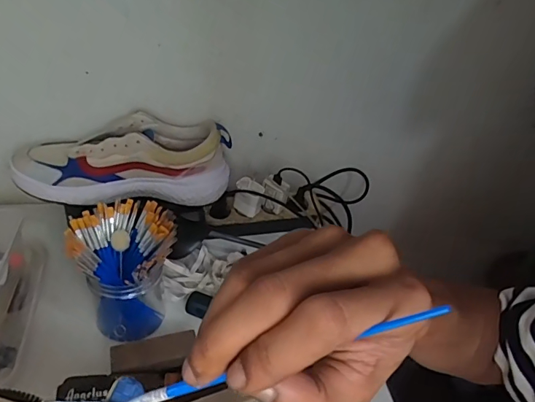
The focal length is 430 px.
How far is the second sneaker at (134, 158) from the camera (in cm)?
60.7
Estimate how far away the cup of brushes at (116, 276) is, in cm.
51.8
